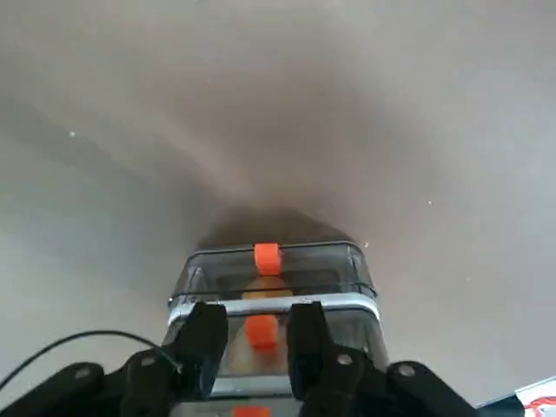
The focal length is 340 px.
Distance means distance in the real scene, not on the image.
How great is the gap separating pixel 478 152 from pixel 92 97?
225 mm

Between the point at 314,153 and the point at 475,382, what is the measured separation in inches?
12.01

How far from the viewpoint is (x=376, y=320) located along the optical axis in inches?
7.62

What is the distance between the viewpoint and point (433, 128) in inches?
7.50

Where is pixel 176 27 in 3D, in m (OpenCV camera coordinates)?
(-0.052, -0.092, 0.166)

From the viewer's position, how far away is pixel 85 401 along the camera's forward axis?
0.291 feet

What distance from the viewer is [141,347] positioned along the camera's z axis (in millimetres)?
322

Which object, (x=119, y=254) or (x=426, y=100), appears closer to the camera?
(x=426, y=100)

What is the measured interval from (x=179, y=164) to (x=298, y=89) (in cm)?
8.6

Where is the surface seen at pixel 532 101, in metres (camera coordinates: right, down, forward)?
(0.136, -0.060, 0.180)

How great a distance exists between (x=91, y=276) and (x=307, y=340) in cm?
22.5

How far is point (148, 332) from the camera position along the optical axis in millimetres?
307

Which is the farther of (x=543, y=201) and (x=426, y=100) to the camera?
(x=543, y=201)

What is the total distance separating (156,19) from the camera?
165 millimetres

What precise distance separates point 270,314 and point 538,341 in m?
0.264

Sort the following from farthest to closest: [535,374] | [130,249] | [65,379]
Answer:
1. [535,374]
2. [130,249]
3. [65,379]

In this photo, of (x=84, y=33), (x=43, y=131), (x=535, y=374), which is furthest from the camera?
(x=535, y=374)

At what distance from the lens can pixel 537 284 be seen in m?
0.257

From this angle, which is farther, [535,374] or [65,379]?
[535,374]

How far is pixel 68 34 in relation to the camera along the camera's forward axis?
170mm

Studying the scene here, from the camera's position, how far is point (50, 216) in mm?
236

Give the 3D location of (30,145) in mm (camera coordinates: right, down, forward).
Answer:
(-154, -41, 205)

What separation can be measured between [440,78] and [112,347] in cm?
35.1
